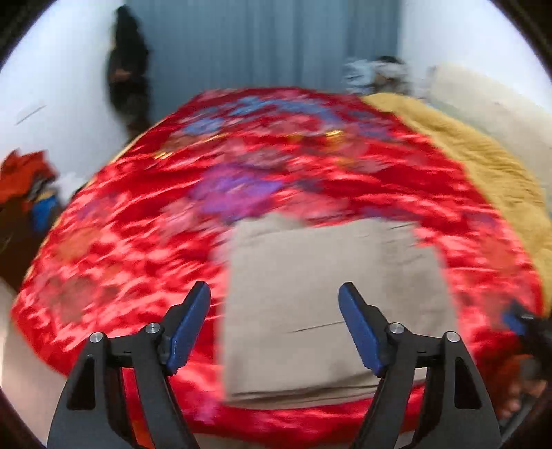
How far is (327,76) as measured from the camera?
1.787m

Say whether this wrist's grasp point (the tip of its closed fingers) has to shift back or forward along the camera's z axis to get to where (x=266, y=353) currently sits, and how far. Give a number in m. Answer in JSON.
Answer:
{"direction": "forward", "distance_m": 0.065}

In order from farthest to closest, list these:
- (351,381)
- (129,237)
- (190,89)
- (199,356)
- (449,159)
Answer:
(190,89)
(449,159)
(129,237)
(199,356)
(351,381)

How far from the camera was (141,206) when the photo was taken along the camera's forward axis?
0.391 metres

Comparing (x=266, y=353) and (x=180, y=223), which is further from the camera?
(x=180, y=223)

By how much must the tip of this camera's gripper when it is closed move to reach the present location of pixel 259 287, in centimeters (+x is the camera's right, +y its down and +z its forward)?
(-1.7, 3.8, 12.9)

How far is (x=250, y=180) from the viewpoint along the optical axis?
1.426 ft

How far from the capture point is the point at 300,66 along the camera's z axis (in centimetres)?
181.3

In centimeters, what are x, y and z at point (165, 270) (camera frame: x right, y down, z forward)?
(-15.6, 6.0, 27.7)

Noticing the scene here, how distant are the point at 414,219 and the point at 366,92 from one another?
2099mm

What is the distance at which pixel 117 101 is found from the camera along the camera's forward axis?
1.522m

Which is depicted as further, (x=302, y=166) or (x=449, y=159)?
(x=449, y=159)

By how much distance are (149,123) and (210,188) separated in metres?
2.567

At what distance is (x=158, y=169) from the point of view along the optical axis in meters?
0.450

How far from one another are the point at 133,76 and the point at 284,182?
2272mm

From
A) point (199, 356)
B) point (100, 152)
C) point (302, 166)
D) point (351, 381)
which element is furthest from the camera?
point (100, 152)

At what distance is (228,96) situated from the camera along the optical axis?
3.952ft

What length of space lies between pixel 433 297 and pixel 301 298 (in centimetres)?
20.3

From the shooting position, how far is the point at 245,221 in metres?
0.337

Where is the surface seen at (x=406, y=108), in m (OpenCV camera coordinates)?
(0.851, -0.770, 1.004)

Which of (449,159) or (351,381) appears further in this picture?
(449,159)

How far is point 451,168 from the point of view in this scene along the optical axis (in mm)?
534

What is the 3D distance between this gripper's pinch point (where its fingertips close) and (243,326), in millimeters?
119

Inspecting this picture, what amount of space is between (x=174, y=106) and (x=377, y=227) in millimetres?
2711

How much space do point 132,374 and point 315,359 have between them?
209mm

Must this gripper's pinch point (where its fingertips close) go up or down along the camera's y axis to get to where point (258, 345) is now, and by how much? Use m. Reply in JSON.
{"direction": "down", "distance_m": 0.088}

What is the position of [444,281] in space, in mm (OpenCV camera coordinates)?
(277, 84, 256)
